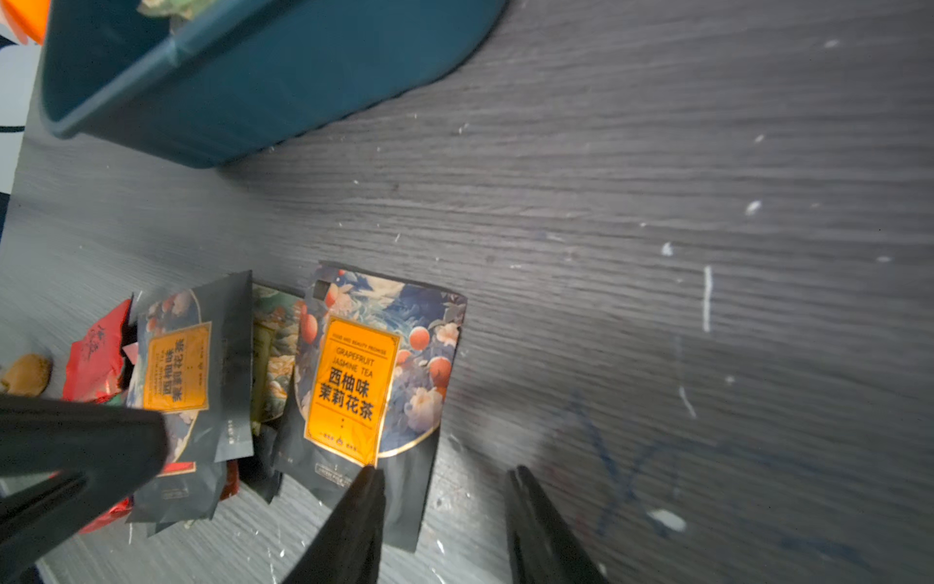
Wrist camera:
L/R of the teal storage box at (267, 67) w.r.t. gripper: left
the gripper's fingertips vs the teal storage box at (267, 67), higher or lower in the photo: lower
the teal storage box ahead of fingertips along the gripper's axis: 2.9 inches
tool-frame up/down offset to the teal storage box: up by 4.1 inches
